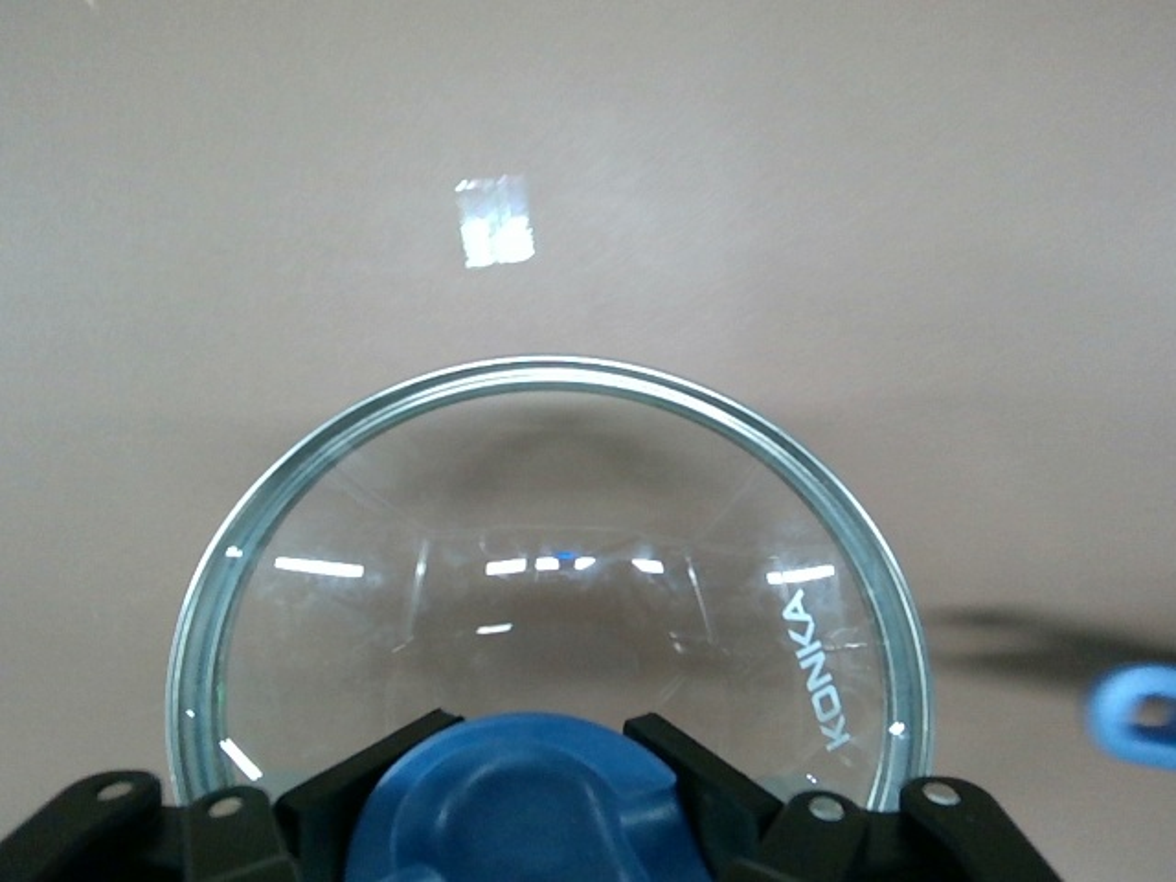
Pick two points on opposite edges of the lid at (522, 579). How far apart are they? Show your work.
Real span ≈ 16.6 cm
Edges: (195, 576), (904, 584)
Span in the image = √((904 - 195)² + (584 - 576)²) = 709 px
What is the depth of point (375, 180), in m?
0.261
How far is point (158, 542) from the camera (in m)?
0.281
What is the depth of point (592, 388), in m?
0.165
